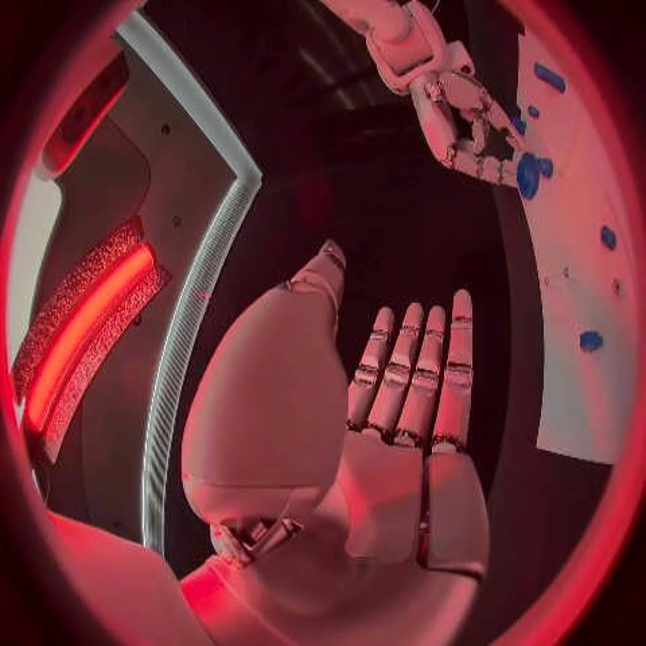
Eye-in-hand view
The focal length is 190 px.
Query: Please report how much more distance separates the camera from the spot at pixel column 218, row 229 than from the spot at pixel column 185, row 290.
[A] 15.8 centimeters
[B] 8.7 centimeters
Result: A
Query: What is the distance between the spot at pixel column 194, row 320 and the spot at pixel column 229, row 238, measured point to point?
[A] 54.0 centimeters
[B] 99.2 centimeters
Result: A
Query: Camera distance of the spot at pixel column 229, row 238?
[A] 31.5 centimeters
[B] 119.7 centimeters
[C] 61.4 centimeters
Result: B
